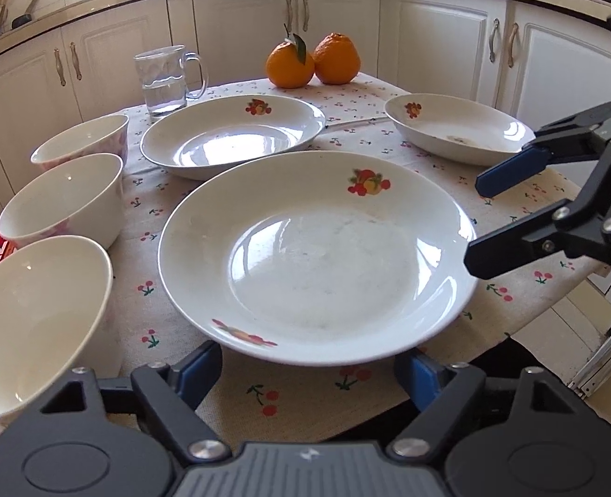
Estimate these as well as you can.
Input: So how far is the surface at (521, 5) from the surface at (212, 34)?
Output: 994 mm.
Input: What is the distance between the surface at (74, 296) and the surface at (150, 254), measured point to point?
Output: 72 mm.
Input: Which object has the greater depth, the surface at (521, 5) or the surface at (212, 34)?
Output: The surface at (212, 34).
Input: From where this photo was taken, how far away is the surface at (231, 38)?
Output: 1055 mm.
